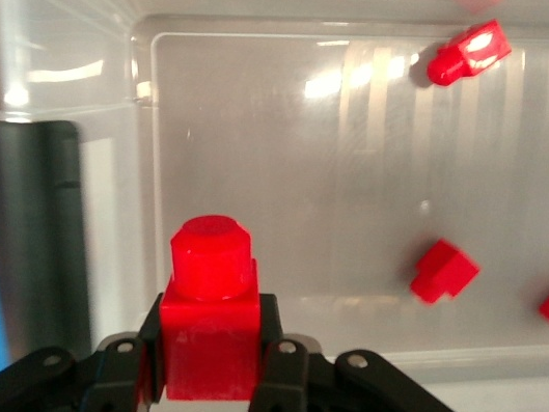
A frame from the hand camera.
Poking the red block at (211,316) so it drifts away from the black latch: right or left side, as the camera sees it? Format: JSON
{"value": "left"}
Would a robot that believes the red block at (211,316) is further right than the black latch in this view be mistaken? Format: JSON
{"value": "no"}
